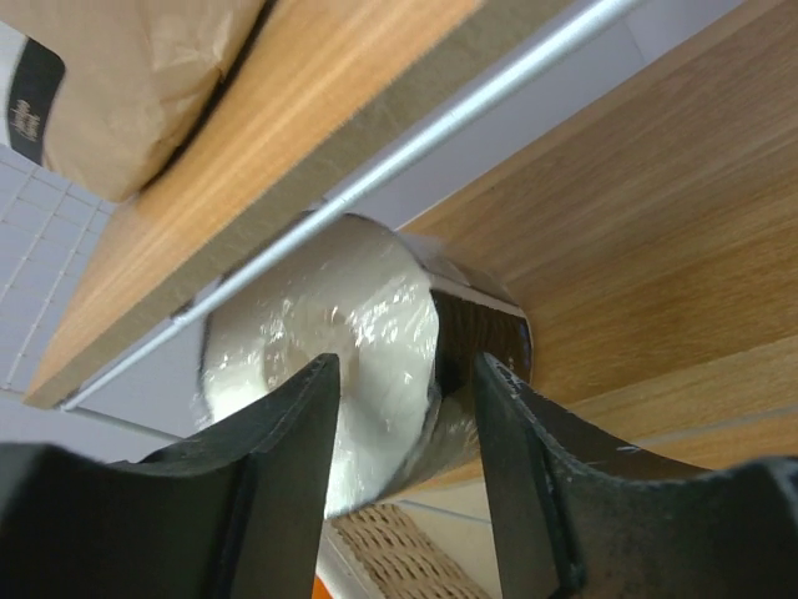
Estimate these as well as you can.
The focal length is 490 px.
<question>How far in front of the end effector tip, along its axis, is the wooden board located at (287, 134)?
[A] 0.3 inches
[B] 0.7 inches</question>
<answer>[A] 0.3 inches</answer>
<question>Could you tell me how far to the left or right the wooden board located at (287, 134) is from the fingers?
[A] left by 0.9 inches
[B] right by 0.9 inches</question>
<answer>[A] left by 0.9 inches</answer>
